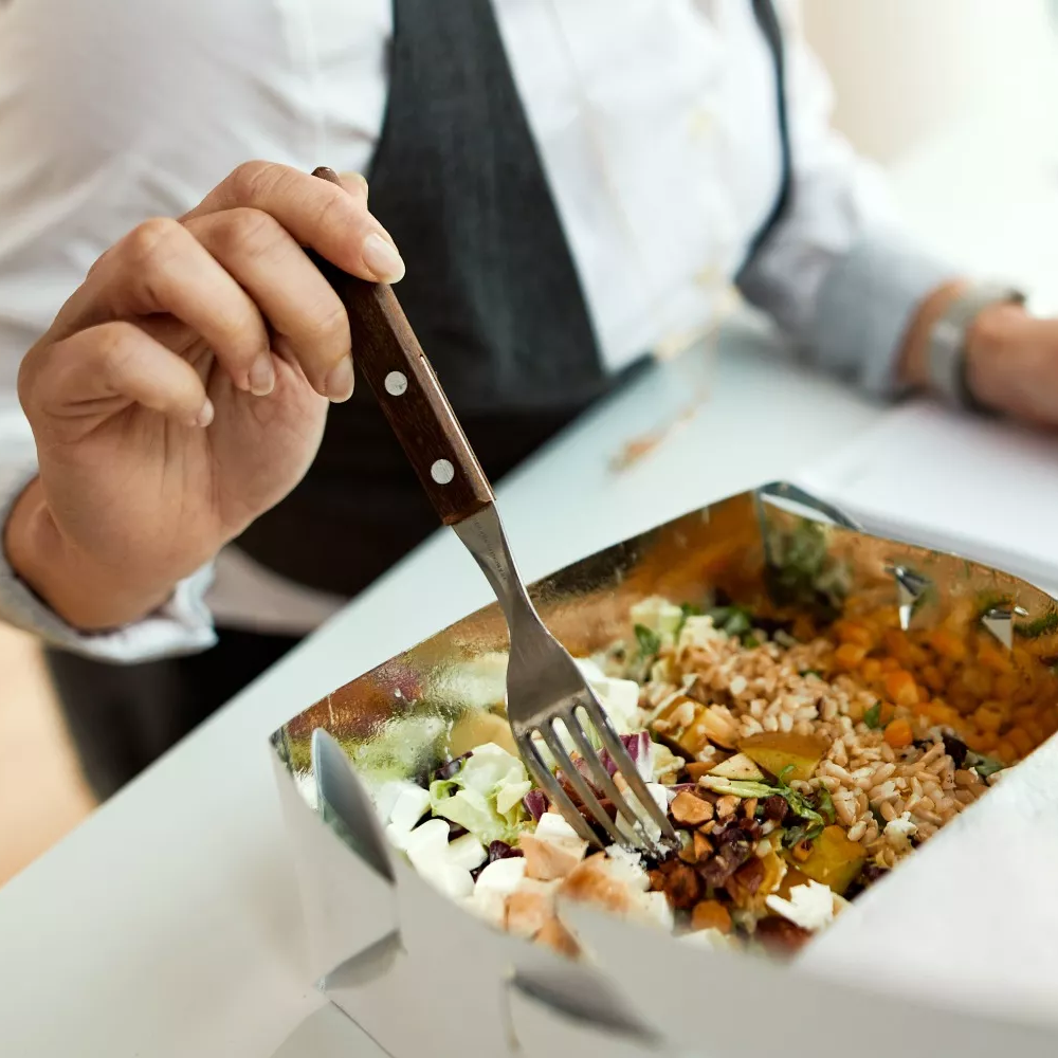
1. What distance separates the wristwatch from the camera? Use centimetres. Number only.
71.6
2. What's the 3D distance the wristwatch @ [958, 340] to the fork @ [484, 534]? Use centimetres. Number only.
33.0
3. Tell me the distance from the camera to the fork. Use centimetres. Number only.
44.9
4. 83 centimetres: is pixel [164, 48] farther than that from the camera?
Nope.
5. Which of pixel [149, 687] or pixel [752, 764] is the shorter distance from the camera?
pixel [752, 764]
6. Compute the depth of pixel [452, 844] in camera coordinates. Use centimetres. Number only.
42.5
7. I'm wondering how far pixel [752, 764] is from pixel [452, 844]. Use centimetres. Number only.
8.6
